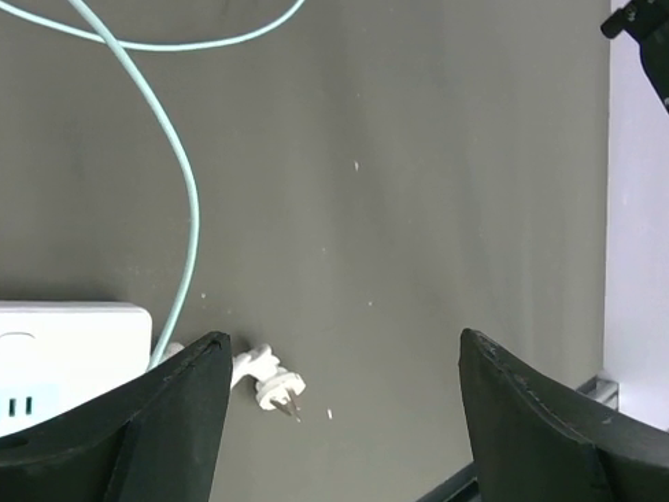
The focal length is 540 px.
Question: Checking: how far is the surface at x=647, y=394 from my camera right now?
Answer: 81.2 cm

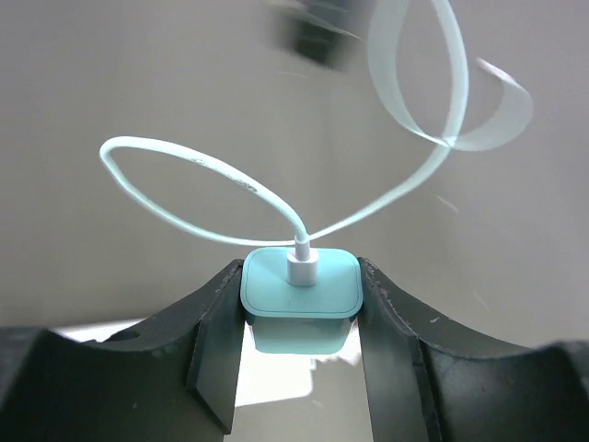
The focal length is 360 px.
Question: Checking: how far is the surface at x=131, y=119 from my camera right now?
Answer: 34.6 cm

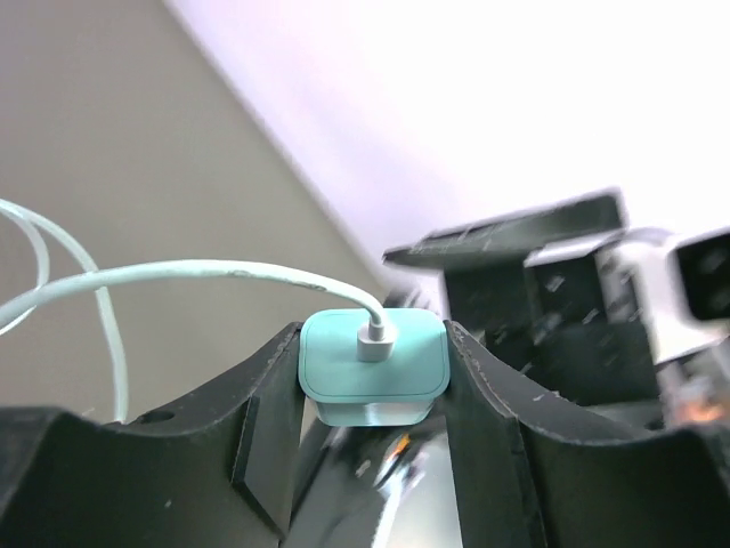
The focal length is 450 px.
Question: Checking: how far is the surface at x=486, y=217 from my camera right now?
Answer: 77.7 cm

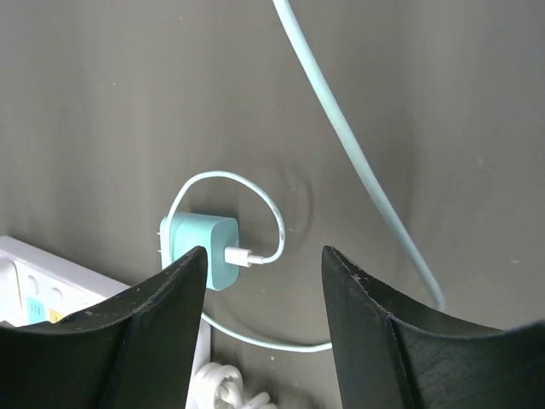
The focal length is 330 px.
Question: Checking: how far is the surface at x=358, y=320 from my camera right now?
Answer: 8.7 cm

